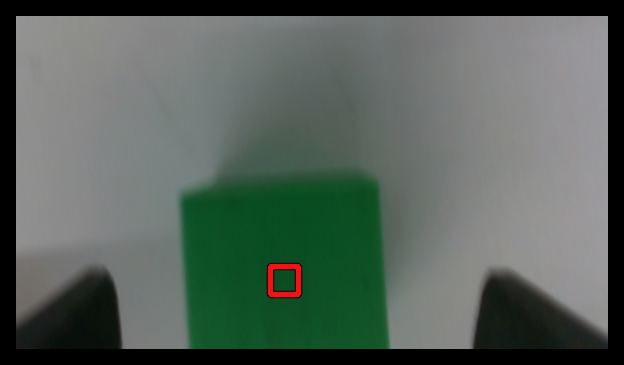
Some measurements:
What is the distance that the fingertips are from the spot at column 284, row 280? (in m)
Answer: 0.025m.
